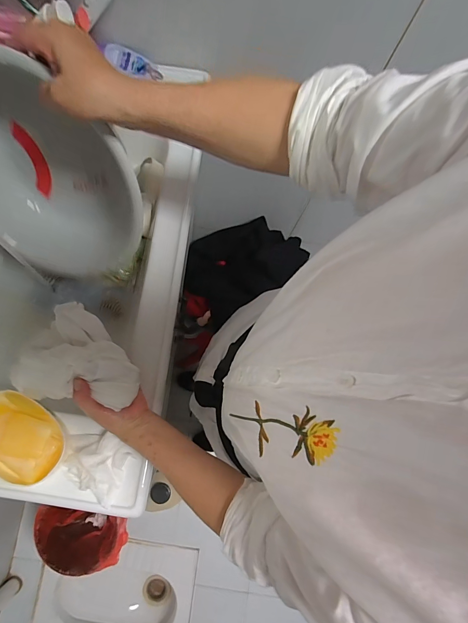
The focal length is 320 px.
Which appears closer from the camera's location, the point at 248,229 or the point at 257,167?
the point at 257,167

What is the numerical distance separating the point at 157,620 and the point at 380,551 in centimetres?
144.4

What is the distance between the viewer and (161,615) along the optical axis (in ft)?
3.443

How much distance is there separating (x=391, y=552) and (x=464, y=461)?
0.068 m

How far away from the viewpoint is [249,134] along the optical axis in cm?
36.5

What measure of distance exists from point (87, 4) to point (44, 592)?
1677 mm

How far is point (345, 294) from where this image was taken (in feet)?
0.841

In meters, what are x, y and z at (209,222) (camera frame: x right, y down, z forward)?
(-0.098, -0.267, 1.121)

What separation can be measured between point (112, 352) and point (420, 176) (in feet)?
1.109

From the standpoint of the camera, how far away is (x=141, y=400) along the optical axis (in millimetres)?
425

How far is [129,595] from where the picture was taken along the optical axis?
1.073 m

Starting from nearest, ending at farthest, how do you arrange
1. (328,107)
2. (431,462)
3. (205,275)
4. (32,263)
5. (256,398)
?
(431,462) < (256,398) < (328,107) < (32,263) < (205,275)

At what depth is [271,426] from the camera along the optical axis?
266mm

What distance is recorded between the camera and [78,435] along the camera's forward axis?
1.367ft

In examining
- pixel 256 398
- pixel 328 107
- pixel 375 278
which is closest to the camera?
pixel 375 278

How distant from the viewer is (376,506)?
0.191 m

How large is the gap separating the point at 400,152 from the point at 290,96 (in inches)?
4.74

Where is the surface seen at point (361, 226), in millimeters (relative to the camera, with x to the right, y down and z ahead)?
(94, -59, 291)

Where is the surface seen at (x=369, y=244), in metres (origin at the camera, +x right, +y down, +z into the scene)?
(0.098, -0.045, 0.283)

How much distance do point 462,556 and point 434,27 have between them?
741 millimetres

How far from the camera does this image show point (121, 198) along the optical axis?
553mm

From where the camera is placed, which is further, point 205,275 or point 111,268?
point 205,275

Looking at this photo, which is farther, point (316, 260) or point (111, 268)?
point (111, 268)
